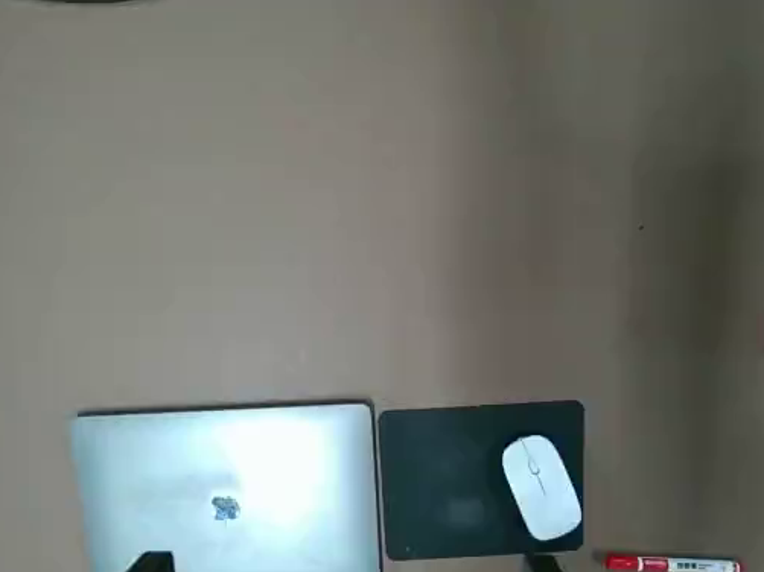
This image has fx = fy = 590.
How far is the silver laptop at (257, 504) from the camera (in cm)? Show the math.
Actual size ≈ 30.3 cm
Endpoints: (84, 512), (376, 500)
Size in the image = √((376 - 84)² + (512 - 500)²) = 292 px
Distance from the camera = focal length × actual size / size in the image = 590 × 30.3 / 292 = 61.2 cm
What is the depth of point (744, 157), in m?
0.555
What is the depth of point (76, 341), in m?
0.585
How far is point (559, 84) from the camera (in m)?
0.544
